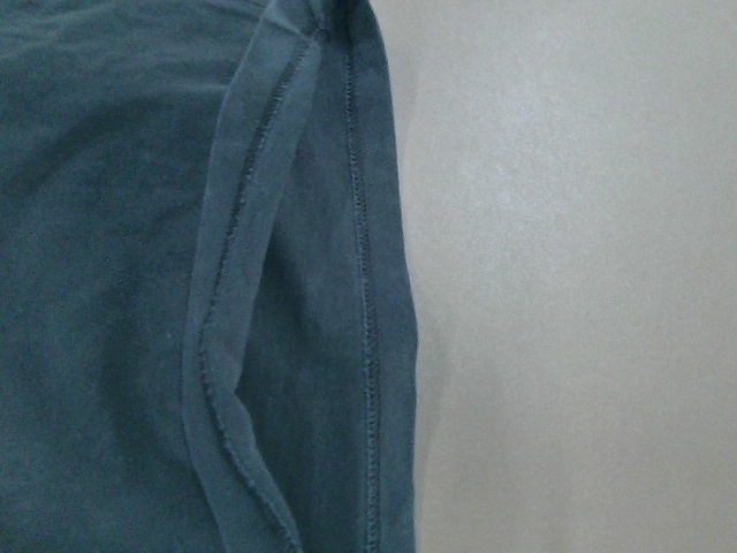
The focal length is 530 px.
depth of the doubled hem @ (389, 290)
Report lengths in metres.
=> 0.213 m
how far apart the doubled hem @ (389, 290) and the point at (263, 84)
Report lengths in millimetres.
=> 103 mm
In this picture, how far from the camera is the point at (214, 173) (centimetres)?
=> 21.3 cm
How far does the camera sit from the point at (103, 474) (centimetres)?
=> 18.2 cm
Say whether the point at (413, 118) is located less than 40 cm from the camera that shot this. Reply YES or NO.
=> YES
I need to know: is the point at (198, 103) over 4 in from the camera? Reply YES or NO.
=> YES
